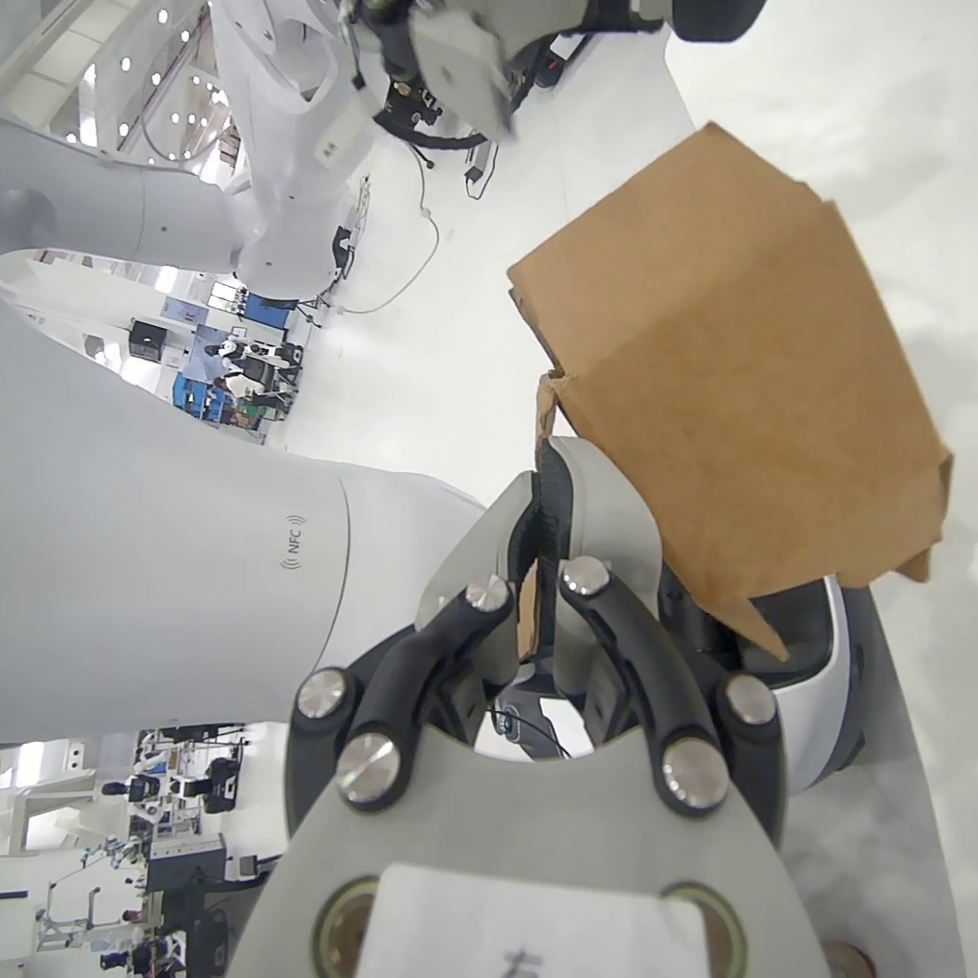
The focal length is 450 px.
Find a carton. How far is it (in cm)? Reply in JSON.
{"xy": [735, 369], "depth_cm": 11.5}
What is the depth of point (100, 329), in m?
4.443
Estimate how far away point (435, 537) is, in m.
0.362
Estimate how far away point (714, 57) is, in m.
0.409
